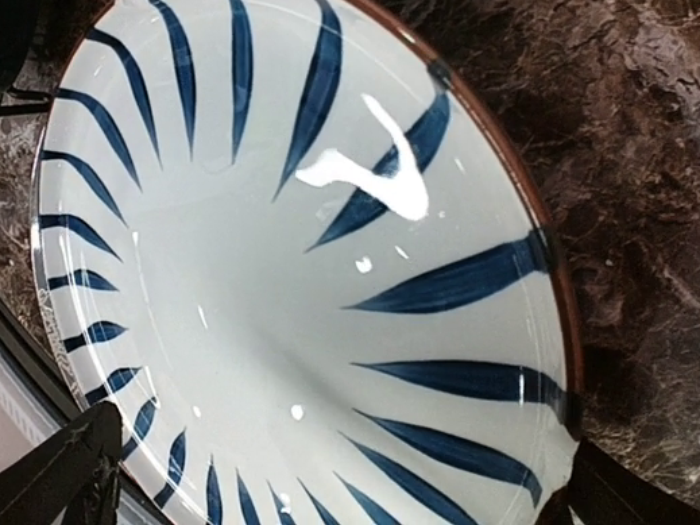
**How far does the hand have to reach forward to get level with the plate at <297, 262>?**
Approximately 4.6 centimetres.

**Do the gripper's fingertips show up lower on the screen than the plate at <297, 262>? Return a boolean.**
True.

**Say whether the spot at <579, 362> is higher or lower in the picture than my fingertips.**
Higher.

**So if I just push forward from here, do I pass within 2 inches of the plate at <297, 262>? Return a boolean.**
true

